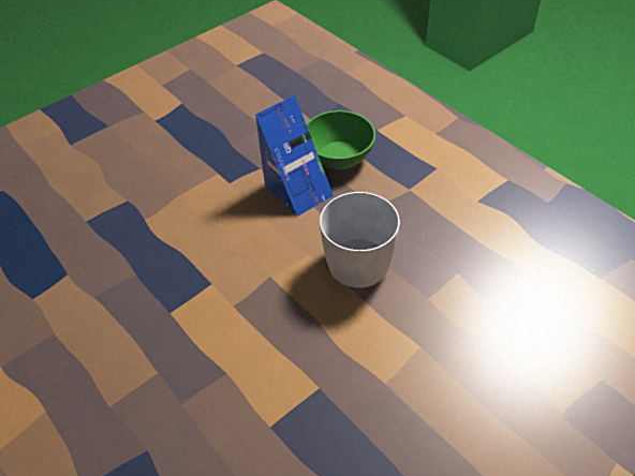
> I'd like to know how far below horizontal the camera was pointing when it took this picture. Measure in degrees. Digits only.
49
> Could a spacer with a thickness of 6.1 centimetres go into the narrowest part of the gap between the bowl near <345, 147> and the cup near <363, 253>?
Yes
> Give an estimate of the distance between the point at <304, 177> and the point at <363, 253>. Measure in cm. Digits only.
18.4
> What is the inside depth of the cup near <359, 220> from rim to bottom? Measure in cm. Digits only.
7.7
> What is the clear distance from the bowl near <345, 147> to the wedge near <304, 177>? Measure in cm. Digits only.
0.5
